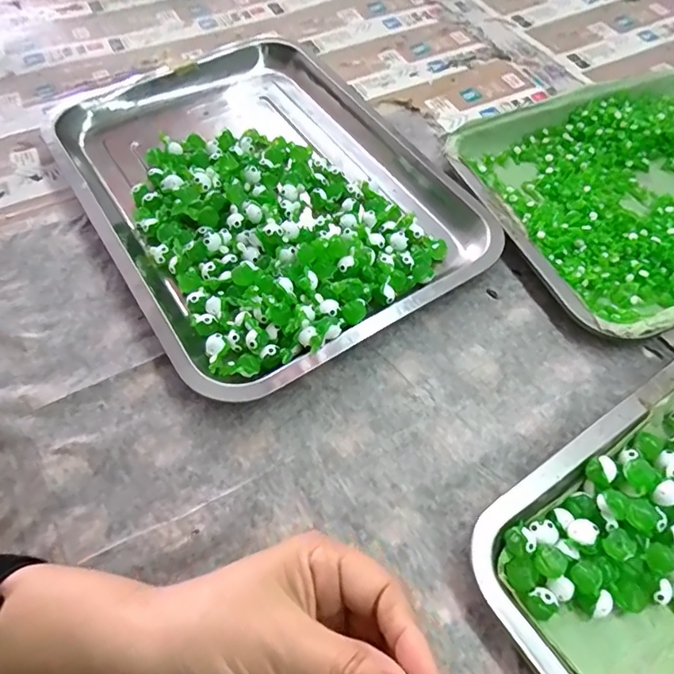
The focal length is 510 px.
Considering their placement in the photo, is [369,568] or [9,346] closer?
[369,568]

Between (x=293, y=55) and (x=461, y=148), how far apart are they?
201mm

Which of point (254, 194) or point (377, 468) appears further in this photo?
point (254, 194)

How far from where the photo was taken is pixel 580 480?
295 millimetres

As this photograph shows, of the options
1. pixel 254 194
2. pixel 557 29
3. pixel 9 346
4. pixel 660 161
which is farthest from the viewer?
pixel 557 29

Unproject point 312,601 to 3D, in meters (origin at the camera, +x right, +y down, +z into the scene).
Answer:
(-0.010, 0.106, 0.203)

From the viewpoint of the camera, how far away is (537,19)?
1.960 ft

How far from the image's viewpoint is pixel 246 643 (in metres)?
0.183

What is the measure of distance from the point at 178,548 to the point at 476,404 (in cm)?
20.0

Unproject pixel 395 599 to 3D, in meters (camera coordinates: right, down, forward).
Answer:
(0.022, 0.100, 0.194)

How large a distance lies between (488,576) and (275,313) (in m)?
0.198

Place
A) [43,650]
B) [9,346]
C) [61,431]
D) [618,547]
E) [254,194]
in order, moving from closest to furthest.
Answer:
1. [43,650]
2. [618,547]
3. [61,431]
4. [9,346]
5. [254,194]

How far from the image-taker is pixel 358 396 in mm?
336

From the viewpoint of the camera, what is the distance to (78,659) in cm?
19.5

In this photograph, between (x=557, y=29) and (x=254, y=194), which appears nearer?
(x=254, y=194)

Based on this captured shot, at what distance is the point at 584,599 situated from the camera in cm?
26.0

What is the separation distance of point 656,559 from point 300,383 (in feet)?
0.743

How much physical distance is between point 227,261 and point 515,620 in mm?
290

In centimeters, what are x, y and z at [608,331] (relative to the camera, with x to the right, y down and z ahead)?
(18.3, -0.4, 34.2)

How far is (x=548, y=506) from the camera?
0.289 metres

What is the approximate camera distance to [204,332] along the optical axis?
35.0cm

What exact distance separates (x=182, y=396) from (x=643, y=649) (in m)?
0.294

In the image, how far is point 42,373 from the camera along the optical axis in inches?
13.21
